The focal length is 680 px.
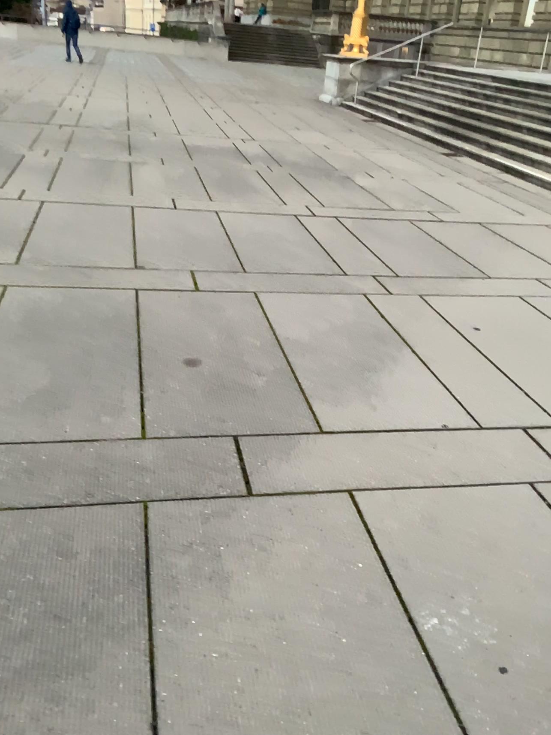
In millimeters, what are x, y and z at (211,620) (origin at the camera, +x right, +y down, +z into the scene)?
(-179, 699, 1919)

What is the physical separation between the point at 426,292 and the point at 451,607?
9.43ft

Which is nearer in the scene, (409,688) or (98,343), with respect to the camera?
(409,688)

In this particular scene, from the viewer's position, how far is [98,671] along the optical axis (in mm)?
1737

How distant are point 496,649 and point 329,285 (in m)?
2.93

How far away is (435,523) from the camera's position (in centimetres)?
240

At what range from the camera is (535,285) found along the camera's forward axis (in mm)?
4916

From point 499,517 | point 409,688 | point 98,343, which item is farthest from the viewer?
point 98,343

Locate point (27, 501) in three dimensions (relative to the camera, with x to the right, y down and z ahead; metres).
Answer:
(-0.83, 0.44, 2.30)

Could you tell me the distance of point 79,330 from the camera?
3540 mm

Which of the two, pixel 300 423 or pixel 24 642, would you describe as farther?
pixel 300 423

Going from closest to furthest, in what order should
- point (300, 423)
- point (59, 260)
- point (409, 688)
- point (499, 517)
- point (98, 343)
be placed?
1. point (409, 688)
2. point (499, 517)
3. point (300, 423)
4. point (98, 343)
5. point (59, 260)

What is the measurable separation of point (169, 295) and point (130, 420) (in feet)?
4.75

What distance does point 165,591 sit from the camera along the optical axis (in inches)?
78.6

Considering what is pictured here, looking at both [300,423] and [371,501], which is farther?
[300,423]

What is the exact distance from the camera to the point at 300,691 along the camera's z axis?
175 centimetres

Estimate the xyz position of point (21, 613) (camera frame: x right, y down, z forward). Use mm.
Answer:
(-685, 663, 1871)

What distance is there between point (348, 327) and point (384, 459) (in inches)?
52.4

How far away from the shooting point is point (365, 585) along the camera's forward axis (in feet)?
6.88

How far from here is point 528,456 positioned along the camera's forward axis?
2.86m

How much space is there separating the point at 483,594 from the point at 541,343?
2259 mm

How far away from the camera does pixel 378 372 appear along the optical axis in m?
3.44

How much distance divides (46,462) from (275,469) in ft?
2.75
